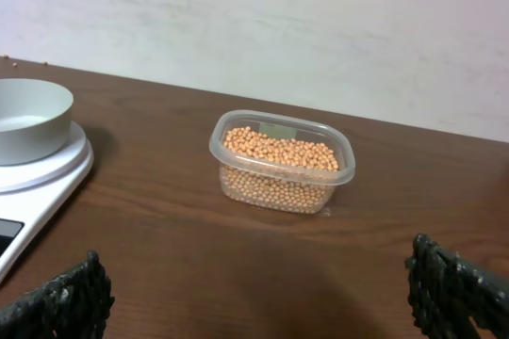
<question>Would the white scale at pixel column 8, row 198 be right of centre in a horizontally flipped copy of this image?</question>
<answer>yes</answer>
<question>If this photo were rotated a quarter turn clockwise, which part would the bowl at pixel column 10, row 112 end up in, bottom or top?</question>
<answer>top</answer>
